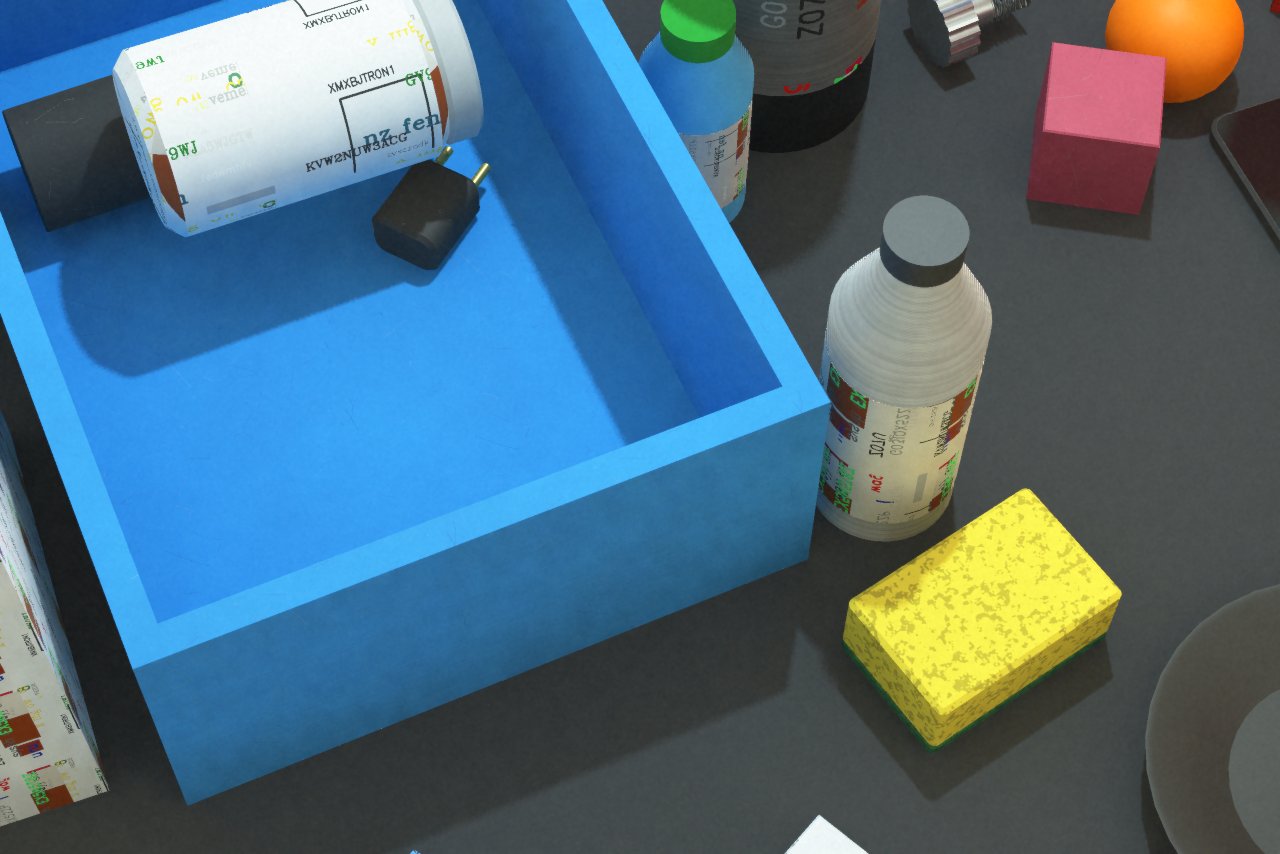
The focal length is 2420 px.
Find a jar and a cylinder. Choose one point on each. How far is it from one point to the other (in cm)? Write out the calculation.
Jar: pixel (294, 103), depth ≈ 95.0 cm
Cylinder: pixel (76, 153), depth ≈ 100.5 cm
Offset across the image ≈ 9.9 cm
Depth offset = 100.5 − 95.0 = 5.5 cm
Distance = √(offset across the image² + depth offset²) = √(9.9² + 5.5²) = 11.3 cm
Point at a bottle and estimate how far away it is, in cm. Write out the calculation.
Pixel: (901, 374)
Edges: (822, 356), (979, 379)
Size in the image = √((979 − 822)² + (379 − 356)²) = 159 px
Real size ≈ 5.8 cm
Distance = focal length × real size / size in the image = 2420 × 5.8 / 159 = 88.3 cm
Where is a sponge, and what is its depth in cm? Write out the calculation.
Pixel: (979, 619)
Edges: (875, 688), (1081, 548)
Size in the image = √((1081 − 875)² + (688 − 548)²) = 249 px
Real size ≈ 9.6 cm
Distance = focal length × real size / size in the image = 2420 × 9.6 / 249 = 93.3 cm
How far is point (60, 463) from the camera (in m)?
0.850
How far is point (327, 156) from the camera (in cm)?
96.4
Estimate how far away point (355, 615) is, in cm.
84.5
